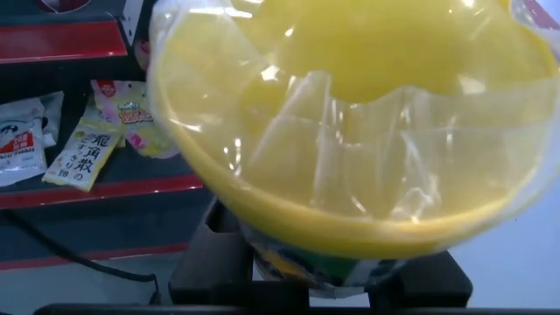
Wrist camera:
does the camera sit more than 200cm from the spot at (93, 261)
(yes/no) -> No.
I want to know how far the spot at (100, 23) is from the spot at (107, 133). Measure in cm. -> 46.5
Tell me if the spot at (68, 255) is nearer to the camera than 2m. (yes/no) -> Yes.
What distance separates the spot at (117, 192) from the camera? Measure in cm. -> 70.9
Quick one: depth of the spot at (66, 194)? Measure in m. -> 0.696
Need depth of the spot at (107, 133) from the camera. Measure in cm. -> 74.0
